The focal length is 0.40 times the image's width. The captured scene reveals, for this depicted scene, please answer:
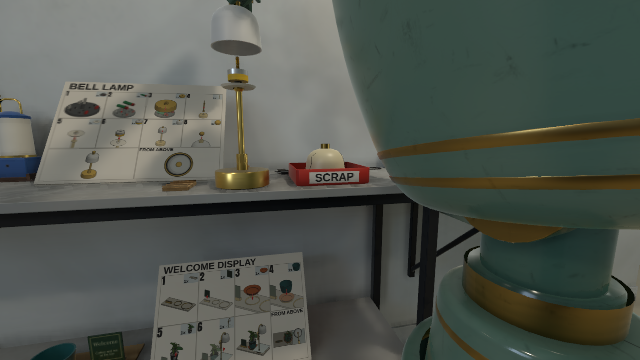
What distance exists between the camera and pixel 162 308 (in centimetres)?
73.9

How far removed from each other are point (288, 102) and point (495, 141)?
2.724 feet

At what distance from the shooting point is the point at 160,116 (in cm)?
73.1

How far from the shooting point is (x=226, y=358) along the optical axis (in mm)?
725

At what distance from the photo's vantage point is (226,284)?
79.0 centimetres

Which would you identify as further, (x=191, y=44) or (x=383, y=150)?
(x=191, y=44)

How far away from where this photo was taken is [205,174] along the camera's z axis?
0.690m

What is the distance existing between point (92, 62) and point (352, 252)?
104.7cm

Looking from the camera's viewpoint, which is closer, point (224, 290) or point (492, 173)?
point (492, 173)

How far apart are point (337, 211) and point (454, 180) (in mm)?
843

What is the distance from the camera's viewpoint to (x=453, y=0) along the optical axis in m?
0.137

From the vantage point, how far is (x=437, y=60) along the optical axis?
0.502 ft

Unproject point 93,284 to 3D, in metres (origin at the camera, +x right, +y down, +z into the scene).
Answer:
(-0.734, 0.339, 0.863)

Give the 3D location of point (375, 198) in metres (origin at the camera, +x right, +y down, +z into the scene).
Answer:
(0.133, 0.044, 0.640)

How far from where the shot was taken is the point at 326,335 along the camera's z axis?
861 mm

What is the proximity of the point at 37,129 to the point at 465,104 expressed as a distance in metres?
1.097

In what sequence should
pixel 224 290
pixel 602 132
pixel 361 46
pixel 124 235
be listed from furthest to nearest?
pixel 124 235
pixel 224 290
pixel 361 46
pixel 602 132

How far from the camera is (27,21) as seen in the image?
72.9cm

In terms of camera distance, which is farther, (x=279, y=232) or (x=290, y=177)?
(x=279, y=232)

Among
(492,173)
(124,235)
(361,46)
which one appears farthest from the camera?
(124,235)

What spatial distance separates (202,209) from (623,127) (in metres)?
0.586

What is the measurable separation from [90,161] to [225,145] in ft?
1.143

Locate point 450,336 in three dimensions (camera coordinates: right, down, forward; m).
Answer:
(0.126, 0.152, 0.258)
